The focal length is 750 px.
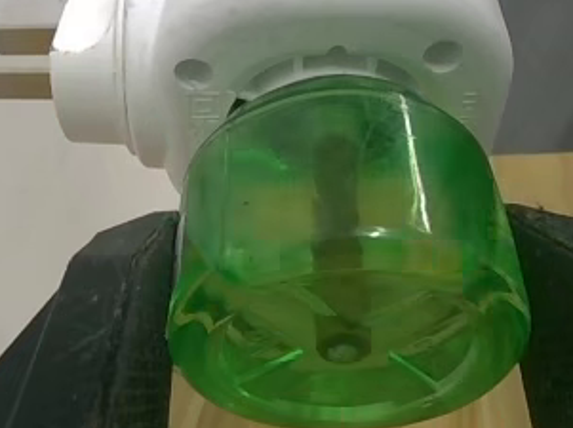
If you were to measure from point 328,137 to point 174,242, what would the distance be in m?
0.02

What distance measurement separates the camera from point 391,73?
0.337 feet

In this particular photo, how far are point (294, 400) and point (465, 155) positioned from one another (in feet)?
0.12

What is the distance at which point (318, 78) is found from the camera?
90 mm

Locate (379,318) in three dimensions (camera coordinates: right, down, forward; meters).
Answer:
(0.010, 0.011, 0.084)

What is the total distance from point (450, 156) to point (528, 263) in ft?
0.05

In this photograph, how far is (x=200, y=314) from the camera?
8.2cm

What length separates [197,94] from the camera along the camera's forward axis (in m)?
0.10

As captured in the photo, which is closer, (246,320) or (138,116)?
(246,320)

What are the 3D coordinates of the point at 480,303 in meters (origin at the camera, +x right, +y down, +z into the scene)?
(0.021, 0.009, 0.081)

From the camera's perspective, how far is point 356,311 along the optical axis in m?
0.08

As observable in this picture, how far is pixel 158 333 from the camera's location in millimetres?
79

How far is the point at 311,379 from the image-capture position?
3.61 inches

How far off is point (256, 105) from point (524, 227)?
3.4 centimetres

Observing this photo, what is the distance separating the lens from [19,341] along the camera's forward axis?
6.9 cm

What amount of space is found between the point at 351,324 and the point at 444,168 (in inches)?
0.81

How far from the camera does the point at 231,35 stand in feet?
0.31

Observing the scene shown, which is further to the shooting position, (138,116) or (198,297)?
(138,116)

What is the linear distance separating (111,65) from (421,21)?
0.04 metres

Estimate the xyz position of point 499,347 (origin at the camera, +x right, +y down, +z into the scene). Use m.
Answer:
(0.024, 0.015, 0.084)

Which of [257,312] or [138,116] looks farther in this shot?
[138,116]
